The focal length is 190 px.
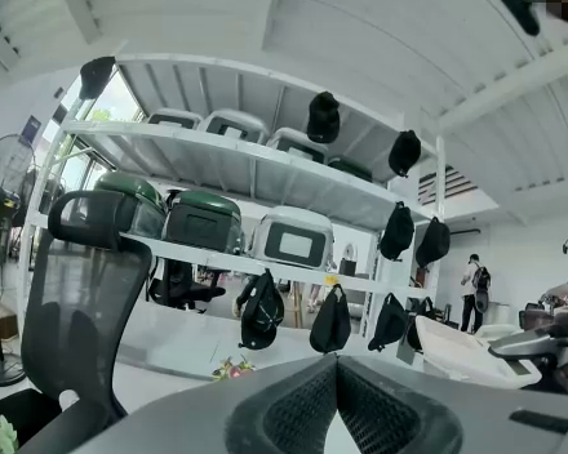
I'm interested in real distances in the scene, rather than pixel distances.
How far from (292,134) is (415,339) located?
1160 millimetres

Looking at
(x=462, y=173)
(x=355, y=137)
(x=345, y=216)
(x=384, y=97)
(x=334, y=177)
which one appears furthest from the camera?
(x=462, y=173)

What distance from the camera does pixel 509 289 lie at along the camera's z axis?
1.97m

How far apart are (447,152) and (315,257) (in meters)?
2.21

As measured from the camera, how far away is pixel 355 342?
1.04 metres

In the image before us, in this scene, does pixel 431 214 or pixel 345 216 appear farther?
pixel 345 216

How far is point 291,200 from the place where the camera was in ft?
4.07

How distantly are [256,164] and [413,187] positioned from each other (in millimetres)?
1181

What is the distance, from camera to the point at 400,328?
60.3cm

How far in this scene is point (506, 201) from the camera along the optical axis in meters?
1.92

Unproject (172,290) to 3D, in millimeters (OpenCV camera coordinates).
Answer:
(-839, 434, 1354)

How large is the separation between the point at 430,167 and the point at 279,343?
4.52 meters

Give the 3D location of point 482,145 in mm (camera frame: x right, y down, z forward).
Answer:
(2280, -1153, 1583)

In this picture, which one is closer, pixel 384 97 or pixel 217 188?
pixel 217 188

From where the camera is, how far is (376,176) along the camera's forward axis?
1421 millimetres

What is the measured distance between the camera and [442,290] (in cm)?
338.6

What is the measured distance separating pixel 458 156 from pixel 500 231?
251.9cm

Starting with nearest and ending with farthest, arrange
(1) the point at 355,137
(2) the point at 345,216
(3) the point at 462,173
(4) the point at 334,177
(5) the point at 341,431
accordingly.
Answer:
(5) the point at 341,431 < (4) the point at 334,177 < (1) the point at 355,137 < (2) the point at 345,216 < (3) the point at 462,173

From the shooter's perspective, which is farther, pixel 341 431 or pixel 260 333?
pixel 260 333

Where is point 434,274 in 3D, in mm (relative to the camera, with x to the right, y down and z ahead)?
(751, 218, 774)

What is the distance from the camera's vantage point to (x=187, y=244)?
2.514 feet

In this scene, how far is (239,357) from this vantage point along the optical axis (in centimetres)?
67.6

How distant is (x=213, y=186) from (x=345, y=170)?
81.9cm
